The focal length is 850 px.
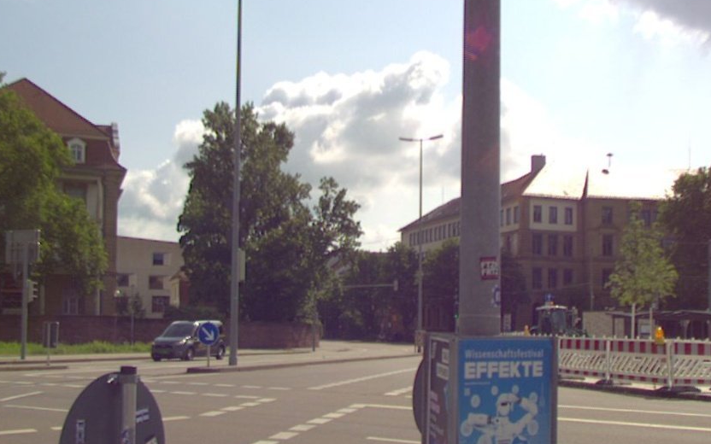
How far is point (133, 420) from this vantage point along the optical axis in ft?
38.6

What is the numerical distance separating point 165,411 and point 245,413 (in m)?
1.24

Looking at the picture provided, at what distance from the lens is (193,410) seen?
524 inches

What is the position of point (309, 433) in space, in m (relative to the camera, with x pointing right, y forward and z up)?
(-0.59, 10.66, -2.61)

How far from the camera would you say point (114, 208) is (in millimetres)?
76718

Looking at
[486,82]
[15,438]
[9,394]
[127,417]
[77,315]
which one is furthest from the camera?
[77,315]

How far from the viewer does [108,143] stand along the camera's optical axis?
78.0 meters

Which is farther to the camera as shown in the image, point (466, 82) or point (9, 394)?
point (9, 394)

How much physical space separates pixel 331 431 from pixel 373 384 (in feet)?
30.4

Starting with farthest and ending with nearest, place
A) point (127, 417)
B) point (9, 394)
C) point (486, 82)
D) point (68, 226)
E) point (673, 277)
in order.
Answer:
point (68, 226) → point (673, 277) → point (9, 394) → point (127, 417) → point (486, 82)

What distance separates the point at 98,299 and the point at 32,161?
1919 cm

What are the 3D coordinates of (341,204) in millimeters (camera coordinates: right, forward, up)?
(-1336, 79072, 1475)

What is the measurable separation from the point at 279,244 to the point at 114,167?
16.5m

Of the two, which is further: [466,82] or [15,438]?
[15,438]

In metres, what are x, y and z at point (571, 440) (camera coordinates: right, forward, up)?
(2.61, 10.20, -2.57)

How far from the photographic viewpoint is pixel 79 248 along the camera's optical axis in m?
62.4

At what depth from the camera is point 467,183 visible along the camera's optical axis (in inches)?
156

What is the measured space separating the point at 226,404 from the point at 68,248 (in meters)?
51.0

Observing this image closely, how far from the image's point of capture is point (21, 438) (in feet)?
33.2

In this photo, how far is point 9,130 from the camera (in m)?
58.8

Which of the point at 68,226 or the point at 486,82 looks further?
the point at 68,226

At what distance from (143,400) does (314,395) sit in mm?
3236

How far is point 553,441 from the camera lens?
10131mm
